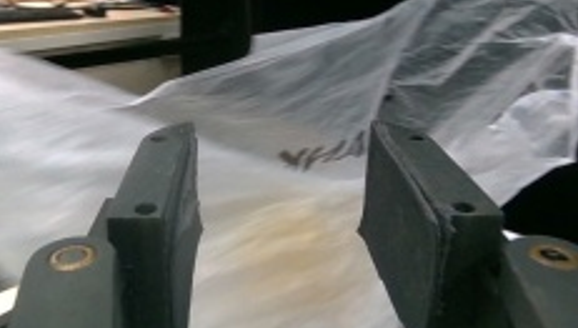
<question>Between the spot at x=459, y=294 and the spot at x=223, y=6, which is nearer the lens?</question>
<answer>The spot at x=459, y=294, I think.</answer>
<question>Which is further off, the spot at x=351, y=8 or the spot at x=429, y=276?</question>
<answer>I think the spot at x=351, y=8.</answer>
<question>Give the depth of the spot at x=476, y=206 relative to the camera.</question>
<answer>It's about 3.0 in away.</answer>
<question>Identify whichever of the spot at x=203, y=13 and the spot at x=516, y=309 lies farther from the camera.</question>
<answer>I think the spot at x=203, y=13.</answer>
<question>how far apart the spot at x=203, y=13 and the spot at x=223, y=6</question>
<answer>Close to 2.7 in.</answer>
